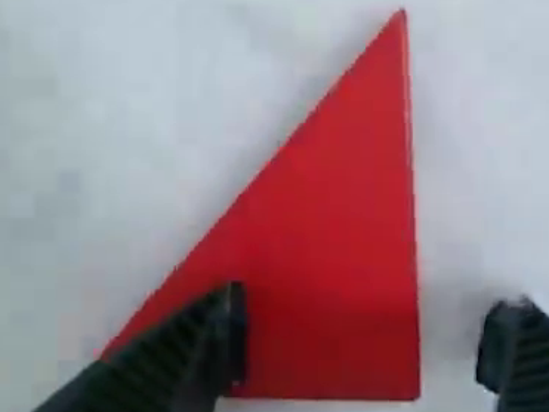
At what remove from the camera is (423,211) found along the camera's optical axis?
0.130 m

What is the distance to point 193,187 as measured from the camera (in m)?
0.138

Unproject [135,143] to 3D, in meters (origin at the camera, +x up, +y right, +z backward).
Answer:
(0.013, -0.029, -0.138)

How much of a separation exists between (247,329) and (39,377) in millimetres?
59

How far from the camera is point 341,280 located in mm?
126

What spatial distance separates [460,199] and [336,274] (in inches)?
1.11

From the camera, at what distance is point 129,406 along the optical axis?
92 millimetres

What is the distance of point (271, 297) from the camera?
129 millimetres

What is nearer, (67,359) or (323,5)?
(323,5)

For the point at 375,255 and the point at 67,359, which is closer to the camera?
the point at 375,255

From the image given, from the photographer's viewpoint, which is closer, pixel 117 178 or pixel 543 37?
pixel 543 37

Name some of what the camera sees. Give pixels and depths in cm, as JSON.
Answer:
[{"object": "red triangle", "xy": [317, 240], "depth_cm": 12.7}]

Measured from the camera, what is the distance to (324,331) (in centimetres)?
12.8

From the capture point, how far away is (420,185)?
129 mm

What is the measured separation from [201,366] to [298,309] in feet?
0.093

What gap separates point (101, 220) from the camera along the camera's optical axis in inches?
5.62

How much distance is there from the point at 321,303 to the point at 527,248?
0.041 meters

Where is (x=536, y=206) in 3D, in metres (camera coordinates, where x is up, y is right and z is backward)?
(0.000, 0.050, -0.126)
